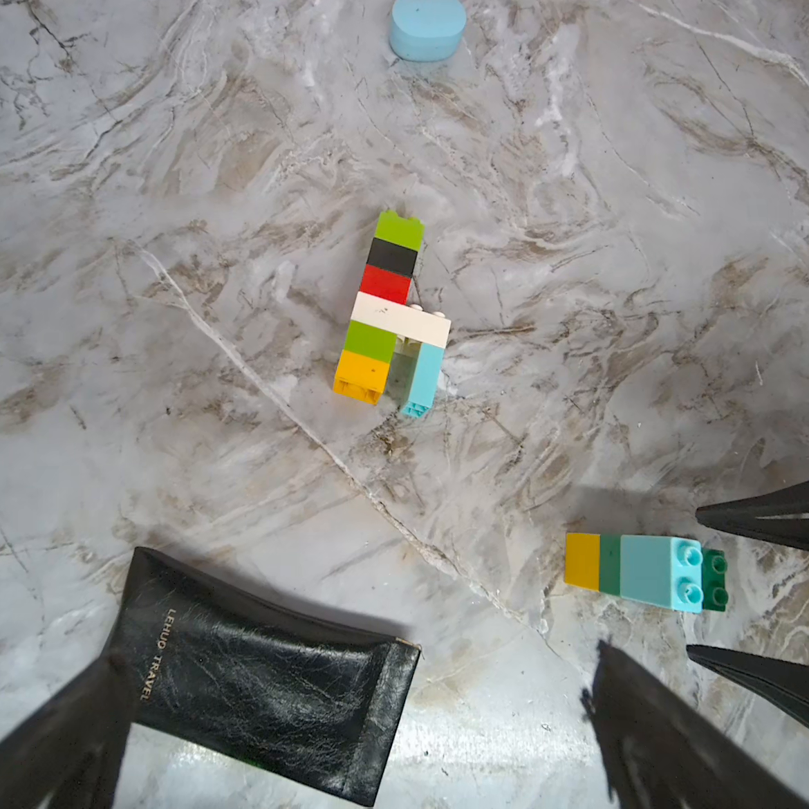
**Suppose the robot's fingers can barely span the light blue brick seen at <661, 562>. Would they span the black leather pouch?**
no

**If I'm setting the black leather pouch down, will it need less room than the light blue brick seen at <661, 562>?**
no

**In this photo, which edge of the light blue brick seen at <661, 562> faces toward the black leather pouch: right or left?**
left

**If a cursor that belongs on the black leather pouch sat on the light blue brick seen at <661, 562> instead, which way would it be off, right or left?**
right

